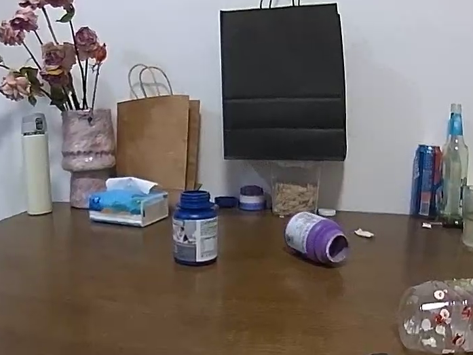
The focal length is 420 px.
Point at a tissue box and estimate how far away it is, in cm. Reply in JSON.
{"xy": [122, 204], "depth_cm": 79.8}
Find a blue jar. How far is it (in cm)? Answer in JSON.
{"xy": [194, 216], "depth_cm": 55.8}
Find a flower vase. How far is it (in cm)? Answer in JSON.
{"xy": [88, 159], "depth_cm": 94.4}
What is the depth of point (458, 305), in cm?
29.5
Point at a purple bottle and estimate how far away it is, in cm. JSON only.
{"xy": [315, 235], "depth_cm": 55.5}
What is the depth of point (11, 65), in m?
1.062
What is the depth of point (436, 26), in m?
0.739
